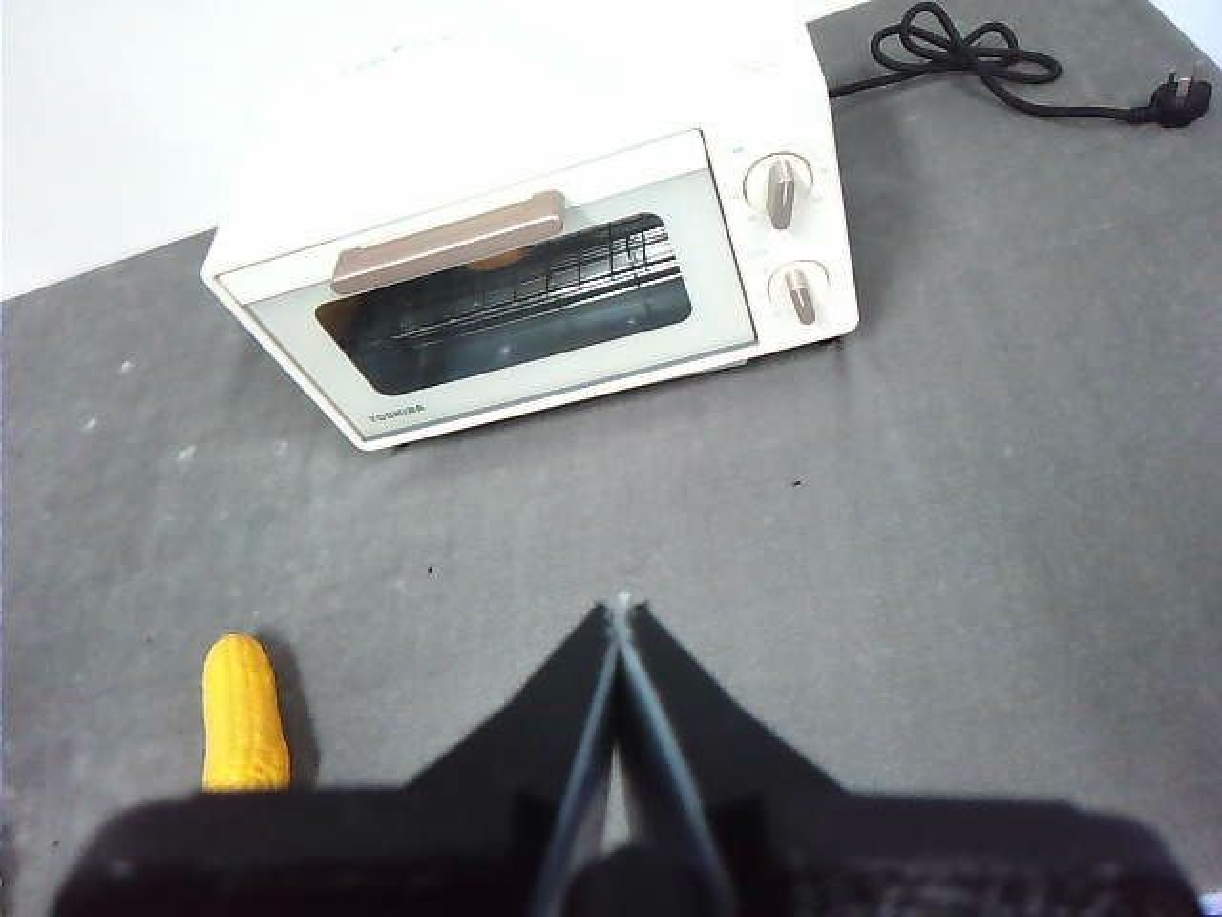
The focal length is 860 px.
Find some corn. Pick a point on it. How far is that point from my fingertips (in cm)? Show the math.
Where the fingertips would meet: pixel (625, 622), depth ≈ 13.4 cm
Corn: pixel (243, 736), depth ≈ 49.2 cm
Ahead = object depth − fingertip depth = 49.2 − 13.4 = 35.8 cm
Right of the fingertips ≈ -21.8 cm
Down from the fingertips ≈ 13.4 cm
Distance = √(ahead² + right² + down²) = √(35.8² + (-21.8)² + 13.4²) = 44.0 cm
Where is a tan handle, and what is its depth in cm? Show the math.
Location: (510, 228)
Edge pixels: (333, 278), (562, 210)
Size in pixels = √((562 − 333)² + (278 − 210)²) = 239 px
Physical size ≈ 12.9 cm
Distance from the camera = focal length × physical size / size in pixels = 860 × 12.9 / 239 = 46.4 cm
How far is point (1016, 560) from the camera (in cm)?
46.1
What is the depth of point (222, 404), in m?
0.74
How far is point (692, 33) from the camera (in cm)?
47.7
